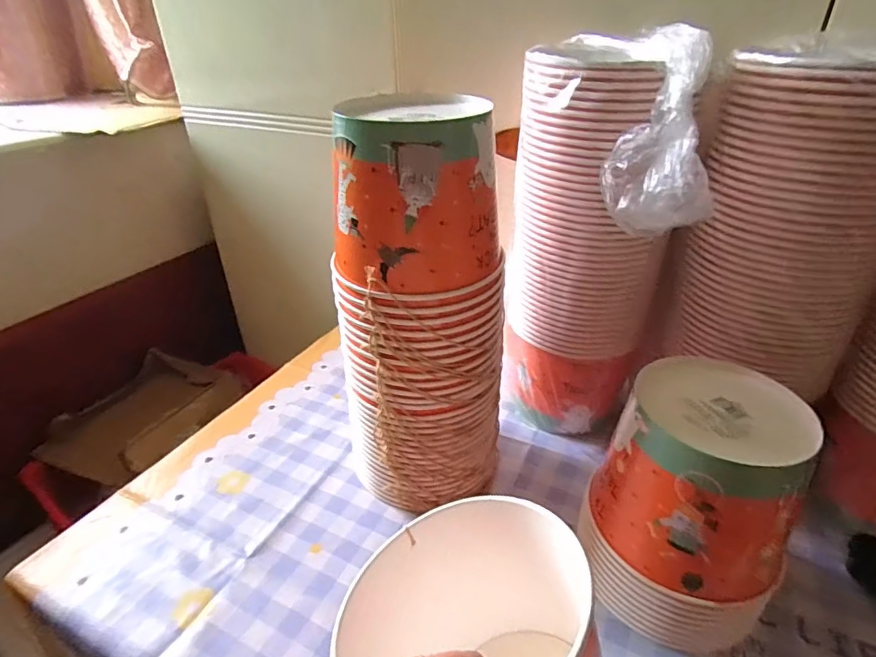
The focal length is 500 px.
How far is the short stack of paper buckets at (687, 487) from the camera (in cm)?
42.8
